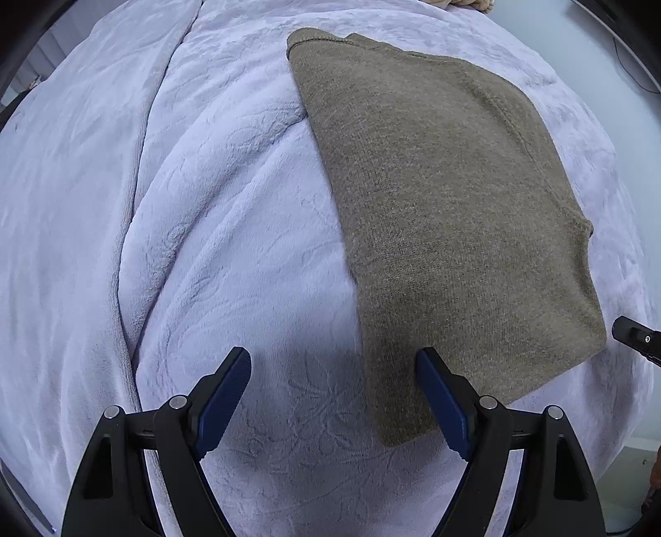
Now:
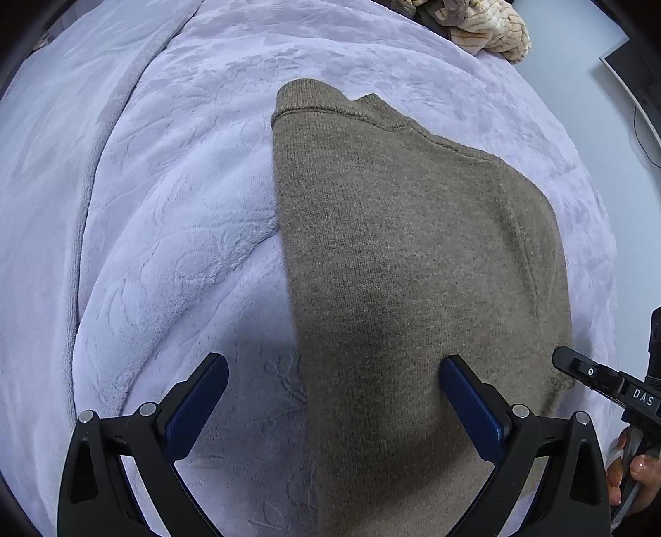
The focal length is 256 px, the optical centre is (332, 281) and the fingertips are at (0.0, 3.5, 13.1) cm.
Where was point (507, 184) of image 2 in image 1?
[473, 73]
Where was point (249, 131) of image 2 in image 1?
[271, 69]
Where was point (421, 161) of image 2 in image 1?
[398, 64]
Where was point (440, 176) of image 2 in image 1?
[415, 71]
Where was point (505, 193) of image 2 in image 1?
[471, 77]
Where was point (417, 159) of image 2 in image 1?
[395, 63]
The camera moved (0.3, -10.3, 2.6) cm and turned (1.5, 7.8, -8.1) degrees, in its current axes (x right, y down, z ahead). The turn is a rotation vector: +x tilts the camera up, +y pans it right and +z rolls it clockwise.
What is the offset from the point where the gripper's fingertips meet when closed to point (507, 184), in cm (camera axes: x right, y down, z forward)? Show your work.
In image 1: (473, 73)
Lens distortion: too large to triangulate
Estimated depth ≈ 15.3 cm
Right of the camera ≈ 13.5 cm
Down from the camera ≈ -7.5 cm
From the fingertips = (right, down, depth) - fingertips = (13.5, -7.5, 15.3) - (0.0, 3.5, 13.1) = (13.5, -11.0, 2.2) cm
Between the fingers? no
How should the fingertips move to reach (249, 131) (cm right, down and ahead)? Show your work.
In image 1: (271, 69)
Lens distortion: too large to triangulate
Estimated depth ≈ 14.8 cm
Right of the camera ≈ -5.8 cm
Down from the camera ≈ -10.4 cm
From the fingertips = (right, down, depth) - fingertips = (-5.8, -10.4, 14.8) - (0.0, 3.5, 13.1) = (-5.8, -13.9, 1.7) cm
Between the fingers? no
